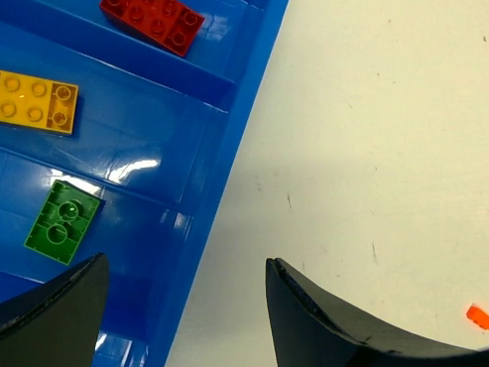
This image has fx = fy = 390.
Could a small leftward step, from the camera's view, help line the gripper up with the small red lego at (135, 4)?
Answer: yes
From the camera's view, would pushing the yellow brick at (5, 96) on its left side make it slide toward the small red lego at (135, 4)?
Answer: yes
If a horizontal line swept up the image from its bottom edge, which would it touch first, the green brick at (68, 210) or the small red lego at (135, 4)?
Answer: the green brick
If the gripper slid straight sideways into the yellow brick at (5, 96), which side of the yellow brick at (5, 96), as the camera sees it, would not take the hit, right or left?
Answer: left
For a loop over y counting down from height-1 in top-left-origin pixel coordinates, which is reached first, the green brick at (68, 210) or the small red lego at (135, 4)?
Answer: the green brick
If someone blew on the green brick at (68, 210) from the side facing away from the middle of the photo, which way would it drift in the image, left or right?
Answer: right
